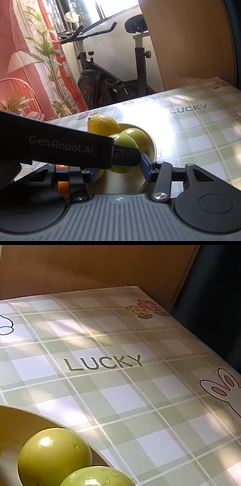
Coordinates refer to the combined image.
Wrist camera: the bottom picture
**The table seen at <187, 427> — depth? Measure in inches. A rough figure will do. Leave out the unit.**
12

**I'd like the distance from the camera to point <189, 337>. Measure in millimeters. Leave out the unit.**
445

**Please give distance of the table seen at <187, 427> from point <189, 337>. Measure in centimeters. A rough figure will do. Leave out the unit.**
18

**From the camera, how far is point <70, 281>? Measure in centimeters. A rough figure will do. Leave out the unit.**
52

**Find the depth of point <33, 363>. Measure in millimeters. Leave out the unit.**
297

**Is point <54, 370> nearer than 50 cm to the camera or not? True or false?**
true

